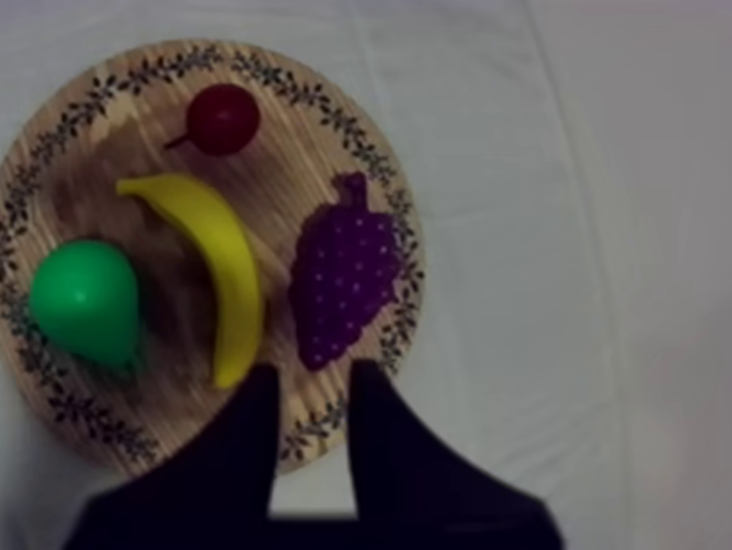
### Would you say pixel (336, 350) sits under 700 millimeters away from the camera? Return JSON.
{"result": true}

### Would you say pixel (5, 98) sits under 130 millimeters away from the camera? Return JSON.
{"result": false}

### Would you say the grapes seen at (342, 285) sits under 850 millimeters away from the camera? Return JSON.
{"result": true}

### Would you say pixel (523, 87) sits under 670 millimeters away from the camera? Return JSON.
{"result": true}

